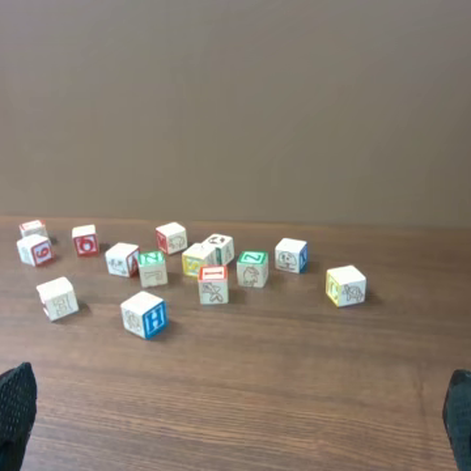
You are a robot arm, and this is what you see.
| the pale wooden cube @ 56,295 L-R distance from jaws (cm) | 19 to the left |
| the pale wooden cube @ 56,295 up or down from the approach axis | down |
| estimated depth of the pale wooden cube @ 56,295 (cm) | 44 |
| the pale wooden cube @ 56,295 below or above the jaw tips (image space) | above |
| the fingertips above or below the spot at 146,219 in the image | below |
